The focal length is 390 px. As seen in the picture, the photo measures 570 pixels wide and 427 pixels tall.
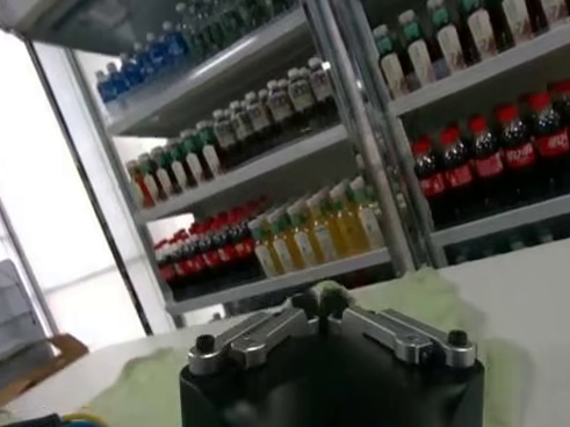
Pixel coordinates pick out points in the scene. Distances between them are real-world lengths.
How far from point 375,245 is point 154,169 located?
0.83 m

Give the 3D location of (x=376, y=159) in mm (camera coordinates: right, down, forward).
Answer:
(221, -130, 915)

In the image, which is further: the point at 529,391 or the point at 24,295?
the point at 24,295

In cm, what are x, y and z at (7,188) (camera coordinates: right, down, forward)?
(-195.2, -17.5, 282.9)

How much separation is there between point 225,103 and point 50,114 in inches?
61.70

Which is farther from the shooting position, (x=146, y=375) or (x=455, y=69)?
(x=455, y=69)

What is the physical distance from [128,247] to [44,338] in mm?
1260

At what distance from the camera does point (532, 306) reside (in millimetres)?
352

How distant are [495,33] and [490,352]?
85.8cm

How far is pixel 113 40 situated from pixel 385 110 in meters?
1.17

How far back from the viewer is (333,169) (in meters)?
1.40

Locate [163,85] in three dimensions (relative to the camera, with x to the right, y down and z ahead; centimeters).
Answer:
(-42.0, -44.4, 136.4)

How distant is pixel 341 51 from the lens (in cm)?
89.1

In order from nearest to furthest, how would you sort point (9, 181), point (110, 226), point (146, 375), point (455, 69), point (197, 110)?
point (146, 375) < point (455, 69) < point (197, 110) < point (110, 226) < point (9, 181)

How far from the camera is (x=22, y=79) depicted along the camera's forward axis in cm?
252.5

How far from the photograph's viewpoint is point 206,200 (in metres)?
1.65

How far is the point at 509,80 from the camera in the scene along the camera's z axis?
1106 millimetres

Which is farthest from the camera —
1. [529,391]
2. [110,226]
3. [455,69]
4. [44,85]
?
[110,226]

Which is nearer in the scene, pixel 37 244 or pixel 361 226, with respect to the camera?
pixel 361 226

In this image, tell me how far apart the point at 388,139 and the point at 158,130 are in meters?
1.03

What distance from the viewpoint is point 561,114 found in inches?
32.85

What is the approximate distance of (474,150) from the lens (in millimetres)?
923

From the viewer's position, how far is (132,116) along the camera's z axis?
4.697 feet
